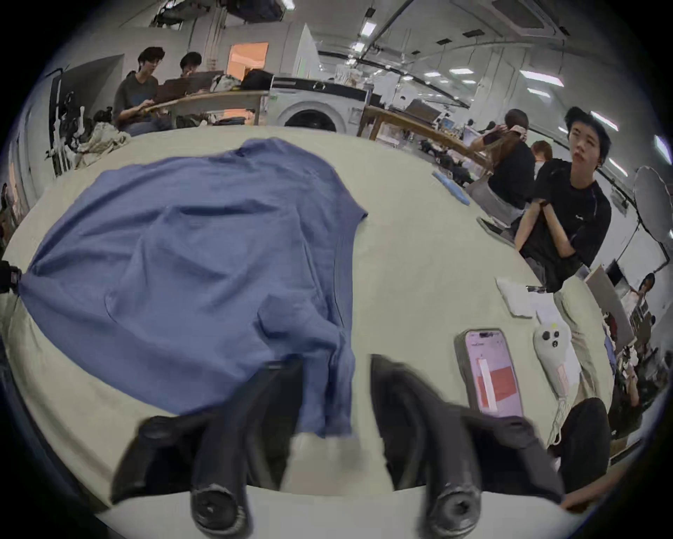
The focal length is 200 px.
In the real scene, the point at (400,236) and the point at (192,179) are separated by 34.5 cm, point to point.
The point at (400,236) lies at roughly 26.7 cm from the camera.
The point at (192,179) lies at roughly 25.2 cm from the camera.
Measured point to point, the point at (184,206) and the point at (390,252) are 26.5 cm apart.
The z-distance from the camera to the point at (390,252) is 23.7 cm.
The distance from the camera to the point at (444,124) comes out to 110.1 cm.
